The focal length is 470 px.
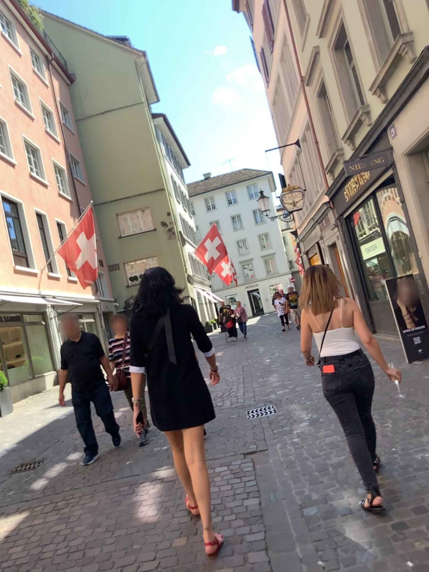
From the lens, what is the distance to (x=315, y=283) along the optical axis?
3.08m

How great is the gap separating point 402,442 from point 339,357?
1.27 meters

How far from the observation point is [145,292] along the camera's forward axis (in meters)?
2.94

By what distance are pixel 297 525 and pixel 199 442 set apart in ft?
2.51

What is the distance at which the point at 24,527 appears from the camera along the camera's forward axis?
362cm

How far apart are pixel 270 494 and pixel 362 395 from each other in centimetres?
104

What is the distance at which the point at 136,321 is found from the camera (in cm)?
299

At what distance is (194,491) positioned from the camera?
2834mm

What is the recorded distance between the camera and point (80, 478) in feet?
15.3

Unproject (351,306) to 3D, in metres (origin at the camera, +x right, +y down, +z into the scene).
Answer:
(0.88, 0.14, 3.07)

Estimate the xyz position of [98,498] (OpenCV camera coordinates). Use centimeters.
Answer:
(-98, 180, 399)

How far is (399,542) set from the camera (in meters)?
2.39

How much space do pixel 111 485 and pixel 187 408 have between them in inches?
76.5

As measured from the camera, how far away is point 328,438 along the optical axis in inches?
170

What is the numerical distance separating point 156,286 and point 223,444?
2460mm

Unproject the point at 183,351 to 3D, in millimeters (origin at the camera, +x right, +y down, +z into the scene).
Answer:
(-196, 406, 2900)

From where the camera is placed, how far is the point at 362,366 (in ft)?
9.88
